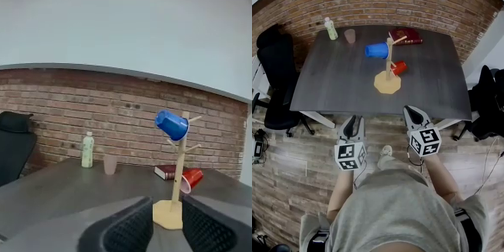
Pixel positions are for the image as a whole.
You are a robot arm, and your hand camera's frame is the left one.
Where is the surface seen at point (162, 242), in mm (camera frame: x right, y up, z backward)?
(69, -283, -239)

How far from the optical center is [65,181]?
570 millimetres

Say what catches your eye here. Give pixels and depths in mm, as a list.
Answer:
- tree (180, 169): 353 mm

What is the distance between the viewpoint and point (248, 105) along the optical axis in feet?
2.948

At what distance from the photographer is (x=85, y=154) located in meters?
0.817

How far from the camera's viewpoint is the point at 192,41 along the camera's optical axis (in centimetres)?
84.6

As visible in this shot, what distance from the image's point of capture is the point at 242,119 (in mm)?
908

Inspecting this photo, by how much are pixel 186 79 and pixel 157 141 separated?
1.730 ft

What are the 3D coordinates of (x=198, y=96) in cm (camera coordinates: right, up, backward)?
(59.0, 26.2, -95.9)

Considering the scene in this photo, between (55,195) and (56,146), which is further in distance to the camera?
(56,146)

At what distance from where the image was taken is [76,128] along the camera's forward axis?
3.374 feet

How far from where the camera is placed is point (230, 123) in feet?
3.021

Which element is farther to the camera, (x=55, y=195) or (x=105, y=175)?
(x=105, y=175)

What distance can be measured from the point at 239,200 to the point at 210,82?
0.836 m

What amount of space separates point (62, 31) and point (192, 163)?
4.956 ft

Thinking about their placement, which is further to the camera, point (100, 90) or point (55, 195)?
point (100, 90)

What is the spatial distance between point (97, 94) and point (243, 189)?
117.9cm
